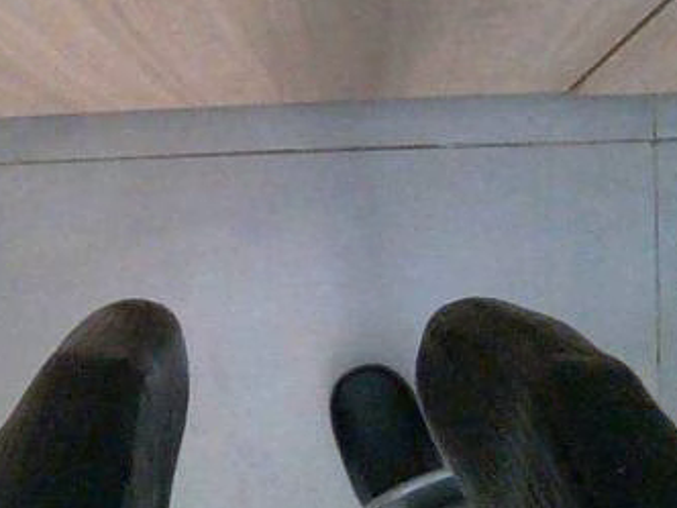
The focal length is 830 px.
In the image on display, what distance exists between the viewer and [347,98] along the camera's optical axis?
2.035ft

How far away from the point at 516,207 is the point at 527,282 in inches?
2.32

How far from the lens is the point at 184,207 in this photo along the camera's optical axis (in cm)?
66.4

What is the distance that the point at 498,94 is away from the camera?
656 millimetres

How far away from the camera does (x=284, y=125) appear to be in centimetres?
65.9

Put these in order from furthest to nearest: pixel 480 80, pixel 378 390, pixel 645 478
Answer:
pixel 378 390
pixel 480 80
pixel 645 478

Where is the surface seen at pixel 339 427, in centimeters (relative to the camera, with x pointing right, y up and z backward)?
(0.0, -13.7, -65.6)

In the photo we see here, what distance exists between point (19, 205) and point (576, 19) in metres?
0.45

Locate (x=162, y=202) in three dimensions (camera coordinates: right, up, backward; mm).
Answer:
(-143, 41, -664)

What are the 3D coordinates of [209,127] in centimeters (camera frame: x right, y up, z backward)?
(-10.4, 10.1, -66.1)

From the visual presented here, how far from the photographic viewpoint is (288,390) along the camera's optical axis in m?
0.66

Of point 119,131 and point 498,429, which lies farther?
point 119,131

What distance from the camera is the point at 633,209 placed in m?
0.66

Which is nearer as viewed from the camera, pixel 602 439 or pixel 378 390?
pixel 602 439

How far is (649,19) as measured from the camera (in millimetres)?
445

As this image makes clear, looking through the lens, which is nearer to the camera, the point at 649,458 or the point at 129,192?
the point at 649,458

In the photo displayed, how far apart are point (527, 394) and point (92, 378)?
3.9 cm

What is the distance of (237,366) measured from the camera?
665 millimetres

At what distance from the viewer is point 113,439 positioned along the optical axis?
0.213ft

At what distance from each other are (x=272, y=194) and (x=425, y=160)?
0.12 m

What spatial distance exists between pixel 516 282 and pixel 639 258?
0.305ft

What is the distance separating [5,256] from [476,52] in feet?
1.35

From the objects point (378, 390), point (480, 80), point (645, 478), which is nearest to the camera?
point (645, 478)
